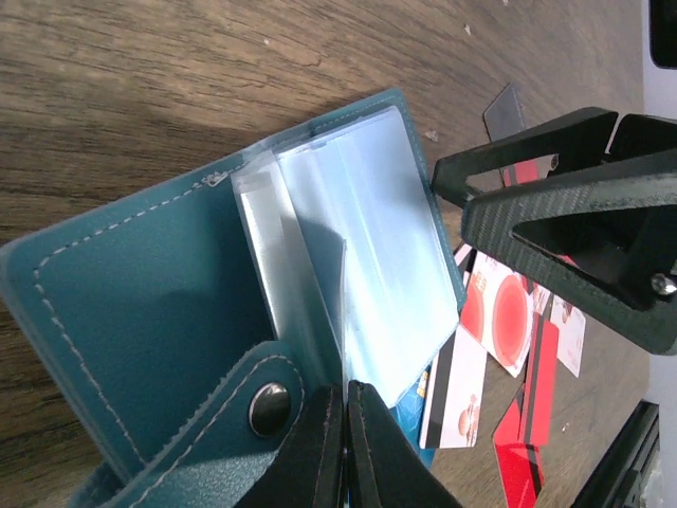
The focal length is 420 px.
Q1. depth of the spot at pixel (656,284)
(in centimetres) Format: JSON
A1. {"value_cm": 13.1}

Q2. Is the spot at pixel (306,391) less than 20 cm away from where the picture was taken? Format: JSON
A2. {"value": true}

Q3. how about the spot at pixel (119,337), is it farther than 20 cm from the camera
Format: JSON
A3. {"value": false}

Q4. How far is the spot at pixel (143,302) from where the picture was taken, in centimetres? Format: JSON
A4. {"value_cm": 8.7}

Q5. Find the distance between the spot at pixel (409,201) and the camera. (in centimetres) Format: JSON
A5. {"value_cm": 16.6}

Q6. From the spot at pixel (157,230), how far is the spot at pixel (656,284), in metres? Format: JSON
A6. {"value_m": 0.148}

